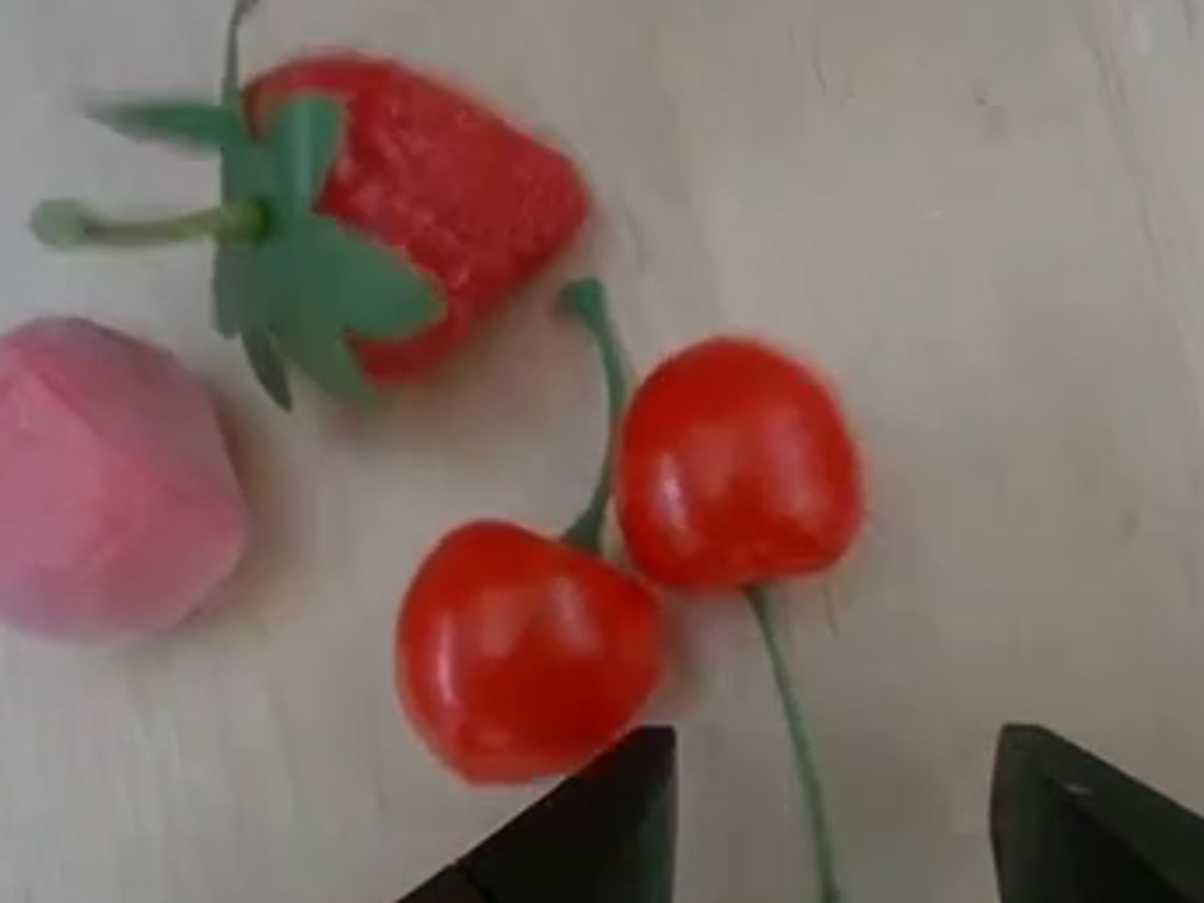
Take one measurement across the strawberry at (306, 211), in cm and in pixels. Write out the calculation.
True size ≈ 3.3 cm
Edges: (224, 331), (407, 66)
Size in pixels = √((407 - 224)² + (331 - 66)²) = 322 px
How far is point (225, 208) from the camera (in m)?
0.105
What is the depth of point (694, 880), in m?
0.118
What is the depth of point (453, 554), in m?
0.105
